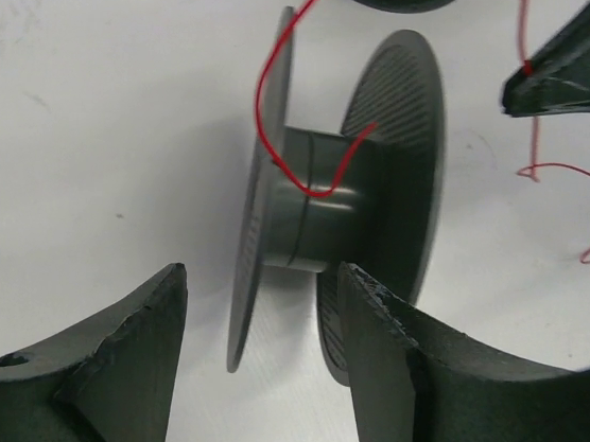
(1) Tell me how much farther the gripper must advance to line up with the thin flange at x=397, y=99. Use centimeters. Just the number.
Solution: 10.8
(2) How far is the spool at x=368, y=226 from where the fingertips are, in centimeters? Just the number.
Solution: 9.8
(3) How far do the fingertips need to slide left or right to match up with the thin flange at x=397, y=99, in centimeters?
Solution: right 6.3
